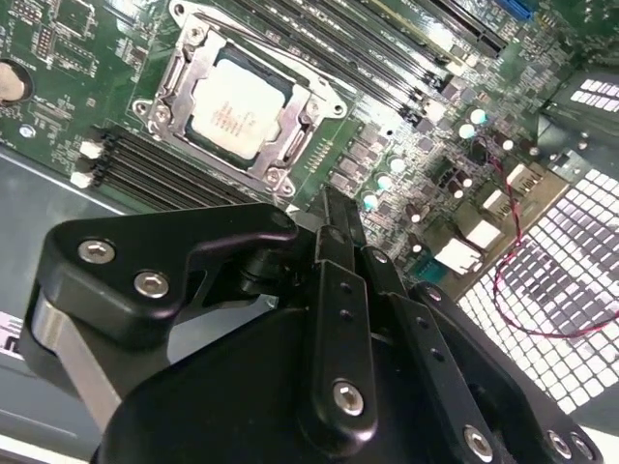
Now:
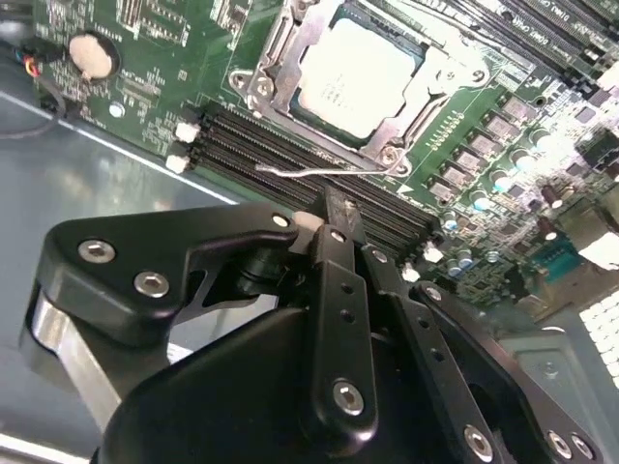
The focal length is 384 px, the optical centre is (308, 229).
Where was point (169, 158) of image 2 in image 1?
[74, 174]
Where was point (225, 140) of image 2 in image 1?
[129, 161]
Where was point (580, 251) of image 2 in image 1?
[435, 256]
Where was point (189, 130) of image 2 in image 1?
[92, 147]
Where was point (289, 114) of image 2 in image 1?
[185, 138]
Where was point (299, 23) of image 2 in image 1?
[189, 62]
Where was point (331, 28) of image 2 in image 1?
[215, 66]
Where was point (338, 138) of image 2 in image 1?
[229, 161]
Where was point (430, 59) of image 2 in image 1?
[297, 94]
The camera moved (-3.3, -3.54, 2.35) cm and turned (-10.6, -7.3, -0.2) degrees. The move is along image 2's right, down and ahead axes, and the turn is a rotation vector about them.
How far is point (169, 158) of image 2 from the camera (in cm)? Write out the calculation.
In image 1: (74, 174)
Lens distortion: small
Without the rotation = (74, 174) rotated by (10.6, 7.3, 0.2) degrees = (129, 104)
Disparity in y = 104 - 158 = -54 px
Pixels from centre = 104 - 229 = -125 px
Depth = (focal length * move down - pixels from centre * move ahead) / disparity = (384 * (-3.54) - (-125) * 2.35) / (-54) = (-1359.36 - (-293.75)) / (-54) = -1065.61 / (-54) = 19.7 cm
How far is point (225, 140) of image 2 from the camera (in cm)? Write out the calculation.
In image 1: (129, 161)
Lens distortion: small
Without the rotation = (129, 161) rotated by (10.6, 7.3, 0.2) degrees = (179, 89)
Disparity in y = 89 - 140 = -51 px
Pixels from centre = 89 - 229 = -140 px
Depth = (focal length * move down - pixels from centre * move ahead) / disparity = (384 * (-3.54) - (-140) * 2.35) / (-51) = (-1359.36 - (-329)) / (-51) = -1030.36 / (-51) = 20.2 cm
